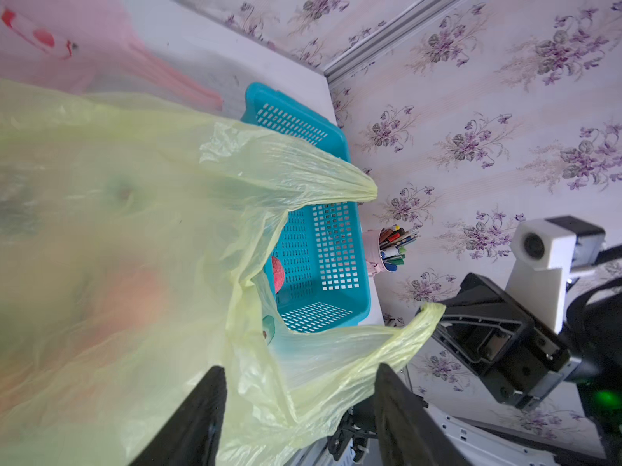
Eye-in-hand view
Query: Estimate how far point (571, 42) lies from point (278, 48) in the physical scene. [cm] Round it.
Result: Approx. 61 cm
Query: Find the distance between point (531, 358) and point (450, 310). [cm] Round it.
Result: Approx. 6 cm
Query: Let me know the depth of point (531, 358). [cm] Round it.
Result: Approx. 22 cm
